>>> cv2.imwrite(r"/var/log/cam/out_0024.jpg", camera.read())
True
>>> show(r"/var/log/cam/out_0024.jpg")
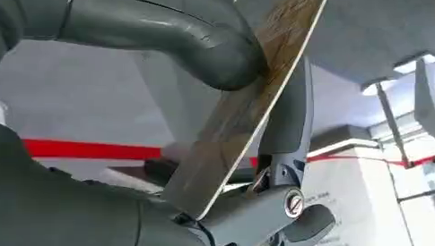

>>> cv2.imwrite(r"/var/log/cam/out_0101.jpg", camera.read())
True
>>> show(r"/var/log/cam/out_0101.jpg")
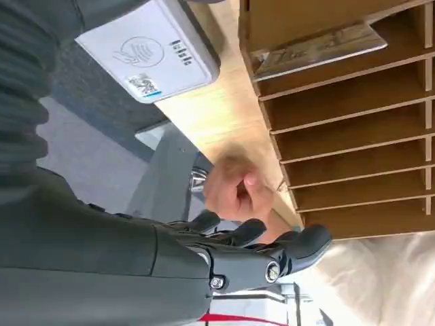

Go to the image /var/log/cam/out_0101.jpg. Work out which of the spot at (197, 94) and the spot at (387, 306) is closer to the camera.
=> Going with the spot at (197, 94).
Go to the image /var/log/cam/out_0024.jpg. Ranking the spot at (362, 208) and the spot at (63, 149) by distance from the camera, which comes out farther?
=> The spot at (362, 208), it's more distant.
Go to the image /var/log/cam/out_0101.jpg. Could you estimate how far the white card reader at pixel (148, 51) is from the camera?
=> Looks like 0.8 ft.
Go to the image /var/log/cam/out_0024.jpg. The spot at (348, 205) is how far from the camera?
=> It's about 16.2 ft away.
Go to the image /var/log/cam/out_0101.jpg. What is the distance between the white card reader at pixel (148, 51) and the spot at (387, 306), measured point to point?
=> About 2.3 ft, straight-line.
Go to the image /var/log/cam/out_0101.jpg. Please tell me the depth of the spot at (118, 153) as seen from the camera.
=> It's 6.2 ft away.
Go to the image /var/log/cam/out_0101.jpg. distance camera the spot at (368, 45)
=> The spot at (368, 45) sits about 0.4 ft away.
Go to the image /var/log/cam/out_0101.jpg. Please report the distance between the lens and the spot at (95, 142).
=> 5.9 ft from the camera.
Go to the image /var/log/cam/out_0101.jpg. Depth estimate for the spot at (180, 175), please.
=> 4.9 ft, roughly.
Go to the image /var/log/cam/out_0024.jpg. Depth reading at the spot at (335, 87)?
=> The spot at (335, 87) sits about 12.0 ft away.
